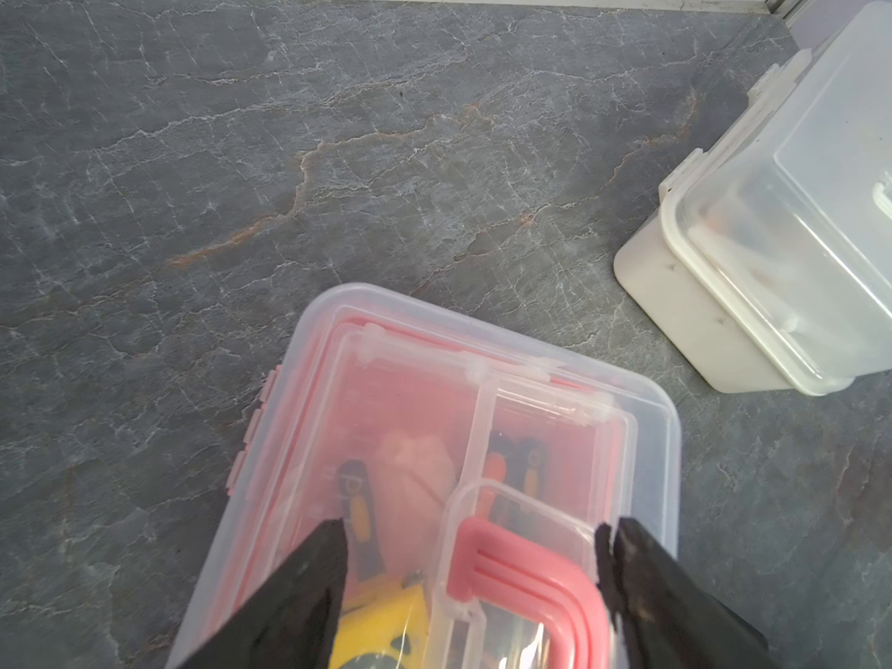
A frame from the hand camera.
Input: Figure out the distance from the fingertips to the lid at x=835, y=217. Use meters. Reply in plain English.
Output: About 0.233 meters.
